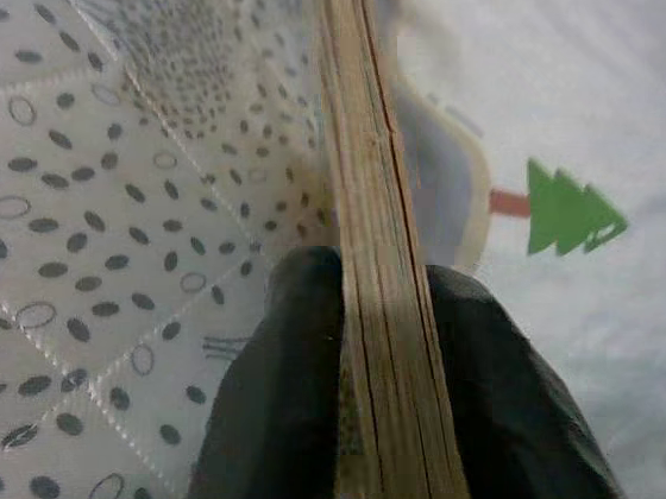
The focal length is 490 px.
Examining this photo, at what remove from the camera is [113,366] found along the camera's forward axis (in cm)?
13.0

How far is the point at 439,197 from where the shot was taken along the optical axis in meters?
0.219

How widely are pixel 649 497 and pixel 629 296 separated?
0.337 ft

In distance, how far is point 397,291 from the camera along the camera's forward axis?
0.075 meters

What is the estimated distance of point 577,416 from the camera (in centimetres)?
6.5

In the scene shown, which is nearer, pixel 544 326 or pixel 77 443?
pixel 77 443

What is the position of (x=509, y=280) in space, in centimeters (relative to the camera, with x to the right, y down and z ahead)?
(7.1, 1.2, 19.1)

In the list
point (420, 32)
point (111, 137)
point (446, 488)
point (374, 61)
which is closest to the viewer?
point (446, 488)

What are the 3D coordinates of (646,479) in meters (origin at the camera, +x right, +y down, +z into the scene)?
(0.141, 0.103, 0.215)

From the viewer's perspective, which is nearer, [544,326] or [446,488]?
[446,488]

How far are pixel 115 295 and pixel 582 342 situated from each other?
16.7 centimetres

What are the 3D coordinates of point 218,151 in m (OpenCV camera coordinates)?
(-0.044, -0.037, 0.185)

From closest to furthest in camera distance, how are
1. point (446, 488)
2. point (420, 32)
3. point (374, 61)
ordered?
point (446, 488) < point (374, 61) < point (420, 32)

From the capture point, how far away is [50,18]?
16.6cm

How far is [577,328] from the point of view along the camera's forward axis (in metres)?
0.186

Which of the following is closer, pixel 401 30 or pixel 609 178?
pixel 609 178

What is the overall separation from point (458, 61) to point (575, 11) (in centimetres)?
5.8

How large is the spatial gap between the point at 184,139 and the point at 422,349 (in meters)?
0.138

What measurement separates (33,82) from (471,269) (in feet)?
0.560

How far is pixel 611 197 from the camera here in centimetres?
19.5

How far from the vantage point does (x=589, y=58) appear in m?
0.214

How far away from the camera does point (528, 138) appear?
0.661ft
